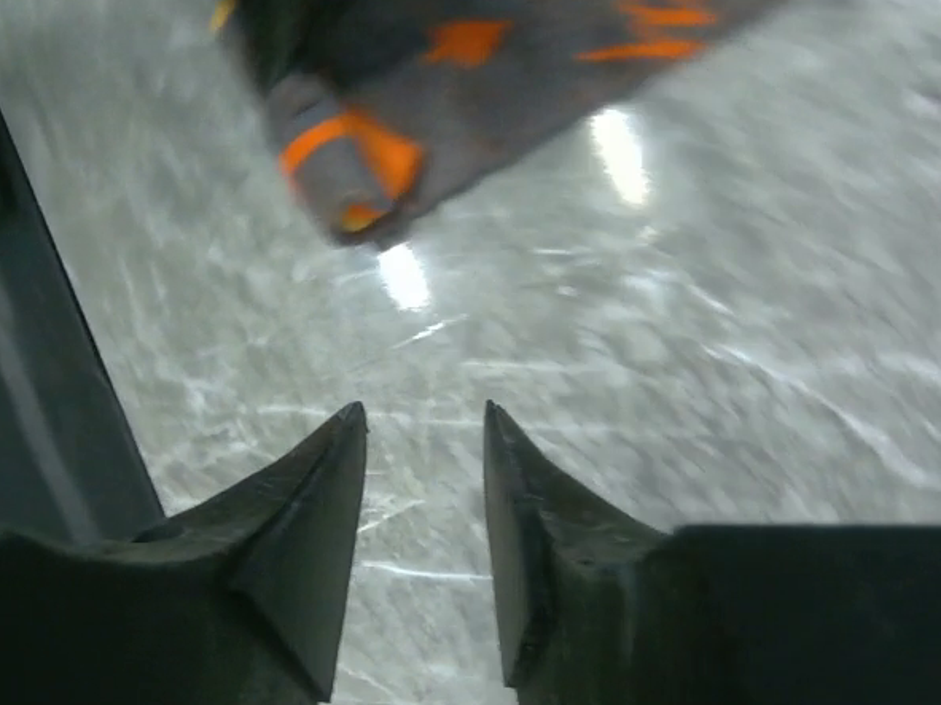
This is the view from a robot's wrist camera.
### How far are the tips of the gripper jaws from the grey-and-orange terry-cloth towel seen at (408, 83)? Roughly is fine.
About 0.21 m.

